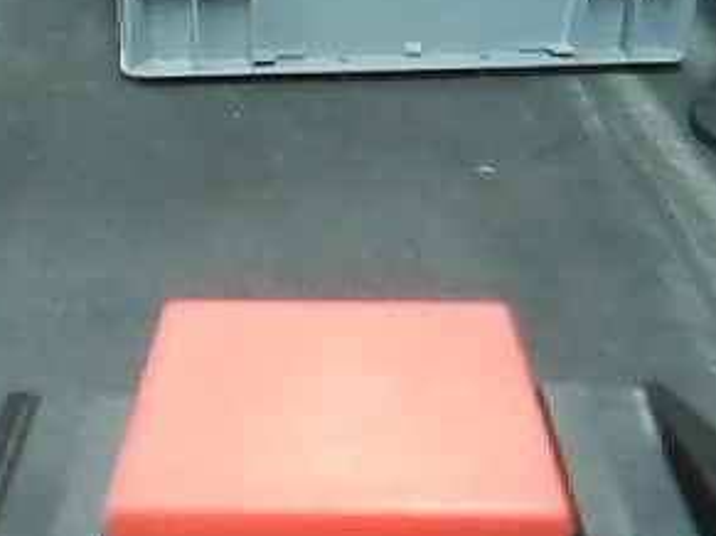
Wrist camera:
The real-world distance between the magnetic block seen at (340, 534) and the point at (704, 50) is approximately 84.6 cm.
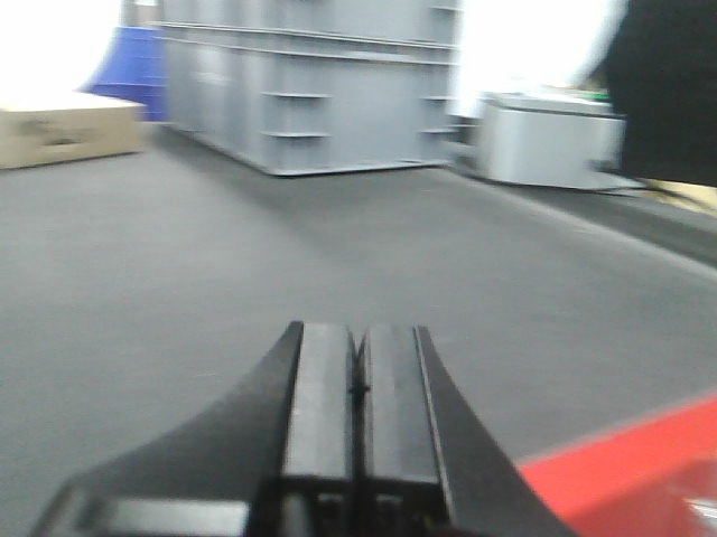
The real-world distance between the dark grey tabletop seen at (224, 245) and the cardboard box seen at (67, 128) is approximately 51.2 cm.
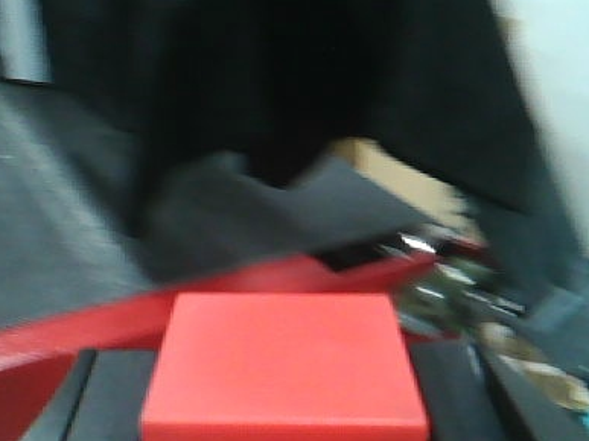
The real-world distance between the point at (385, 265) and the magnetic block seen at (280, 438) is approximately 61.9 cm.
